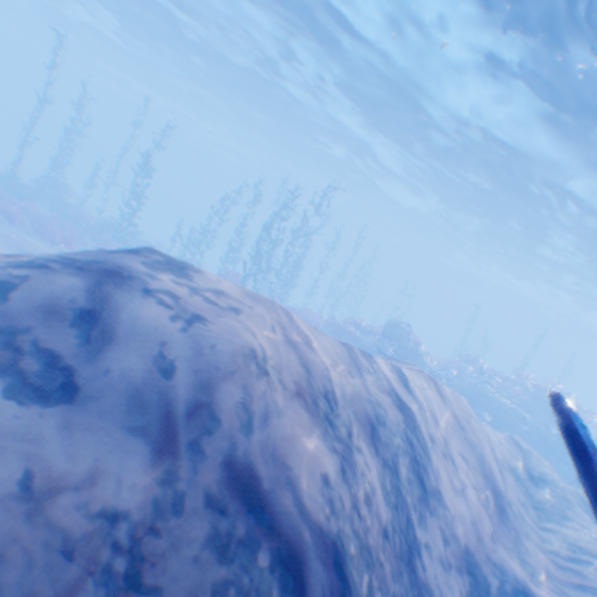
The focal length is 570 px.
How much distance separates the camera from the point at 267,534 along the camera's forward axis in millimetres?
4044

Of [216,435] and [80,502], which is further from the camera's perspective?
[216,435]

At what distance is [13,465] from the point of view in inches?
137

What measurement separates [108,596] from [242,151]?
73616 millimetres

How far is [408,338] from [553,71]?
12.5 m

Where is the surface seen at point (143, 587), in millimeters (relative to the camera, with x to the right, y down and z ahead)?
(-915, 1756, 3399)

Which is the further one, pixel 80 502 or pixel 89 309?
pixel 89 309

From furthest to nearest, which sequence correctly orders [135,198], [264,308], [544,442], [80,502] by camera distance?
[135,198] > [544,442] > [264,308] > [80,502]

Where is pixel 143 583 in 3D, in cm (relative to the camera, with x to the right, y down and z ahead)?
(-92, 174, 341)

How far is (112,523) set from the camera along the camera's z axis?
11.5 feet

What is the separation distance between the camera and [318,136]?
144 ft

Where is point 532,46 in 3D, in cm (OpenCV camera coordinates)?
(703, -734, 1702)

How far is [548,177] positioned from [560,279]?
21.9m

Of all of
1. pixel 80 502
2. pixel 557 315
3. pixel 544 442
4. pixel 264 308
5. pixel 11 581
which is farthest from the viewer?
pixel 557 315

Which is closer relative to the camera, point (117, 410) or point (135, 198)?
point (117, 410)

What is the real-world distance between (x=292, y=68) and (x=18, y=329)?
3052cm

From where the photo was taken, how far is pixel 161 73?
54.3 m

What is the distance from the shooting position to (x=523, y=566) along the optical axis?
7.57 m

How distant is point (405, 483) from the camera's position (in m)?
6.24

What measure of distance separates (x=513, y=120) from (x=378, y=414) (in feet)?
64.0

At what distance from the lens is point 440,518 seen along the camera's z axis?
6.64m

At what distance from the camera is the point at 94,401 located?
400 centimetres

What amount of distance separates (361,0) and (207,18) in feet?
45.8
